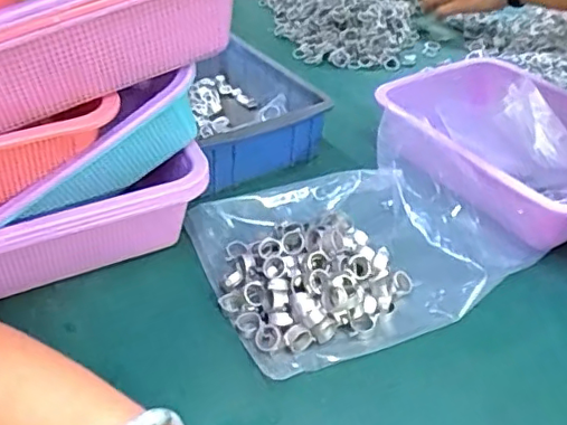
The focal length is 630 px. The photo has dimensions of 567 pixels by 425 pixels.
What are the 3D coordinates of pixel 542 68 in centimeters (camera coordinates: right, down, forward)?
(36.0, -20.0, 90.2)

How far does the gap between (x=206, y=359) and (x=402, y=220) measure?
22.7 cm

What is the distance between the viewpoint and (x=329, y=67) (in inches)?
36.23

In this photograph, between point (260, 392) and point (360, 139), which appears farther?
point (360, 139)

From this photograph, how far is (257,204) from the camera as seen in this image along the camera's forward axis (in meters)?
0.626

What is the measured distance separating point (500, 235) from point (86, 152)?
1.233ft

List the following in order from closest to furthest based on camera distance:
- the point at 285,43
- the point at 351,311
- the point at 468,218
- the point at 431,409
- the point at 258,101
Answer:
the point at 431,409 → the point at 351,311 → the point at 468,218 → the point at 258,101 → the point at 285,43

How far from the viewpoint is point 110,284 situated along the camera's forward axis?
55.2 centimetres

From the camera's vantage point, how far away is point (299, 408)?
1.509 feet

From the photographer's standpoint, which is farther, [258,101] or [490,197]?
[258,101]

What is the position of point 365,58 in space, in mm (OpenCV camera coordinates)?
(117, -221, 920)

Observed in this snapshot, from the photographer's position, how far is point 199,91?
801mm

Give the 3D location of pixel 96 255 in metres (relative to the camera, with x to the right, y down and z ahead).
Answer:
(-0.158, 0.036, 0.529)

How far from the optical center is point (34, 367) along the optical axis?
0.296 meters

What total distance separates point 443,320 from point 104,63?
1.093ft

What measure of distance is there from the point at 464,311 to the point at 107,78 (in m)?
0.337

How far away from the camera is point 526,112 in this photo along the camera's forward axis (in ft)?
1.864

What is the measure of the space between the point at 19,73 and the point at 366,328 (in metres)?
0.323

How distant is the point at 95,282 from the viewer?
554 millimetres

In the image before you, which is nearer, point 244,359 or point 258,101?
point 244,359

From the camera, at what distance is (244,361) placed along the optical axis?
49.1cm

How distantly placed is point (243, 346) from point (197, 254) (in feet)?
0.392

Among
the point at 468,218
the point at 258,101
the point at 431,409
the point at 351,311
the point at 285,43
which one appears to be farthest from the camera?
the point at 285,43
